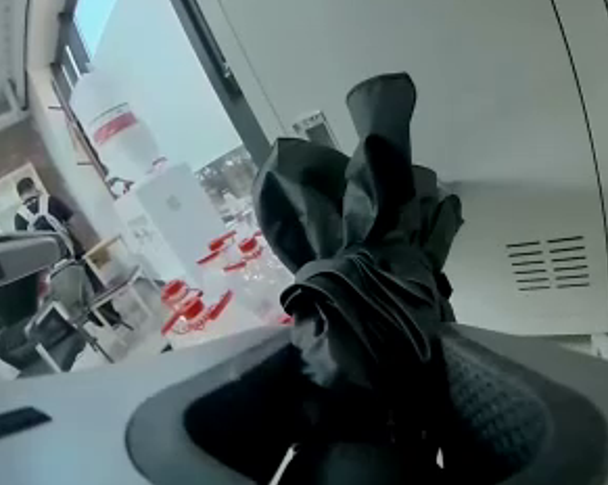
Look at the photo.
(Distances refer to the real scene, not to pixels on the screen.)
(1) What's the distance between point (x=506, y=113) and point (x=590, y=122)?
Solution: 2.4 inches
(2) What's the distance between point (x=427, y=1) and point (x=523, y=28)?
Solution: 2.7 inches
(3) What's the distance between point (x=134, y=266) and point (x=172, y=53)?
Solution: 67.6 inches
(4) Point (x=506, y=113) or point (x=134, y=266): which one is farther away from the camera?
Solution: Point (x=134, y=266)
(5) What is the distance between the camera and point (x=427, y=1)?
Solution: 6.4 inches
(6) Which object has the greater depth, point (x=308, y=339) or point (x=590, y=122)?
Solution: Point (x=590, y=122)
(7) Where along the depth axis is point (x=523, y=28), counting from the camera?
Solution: 5.4 inches
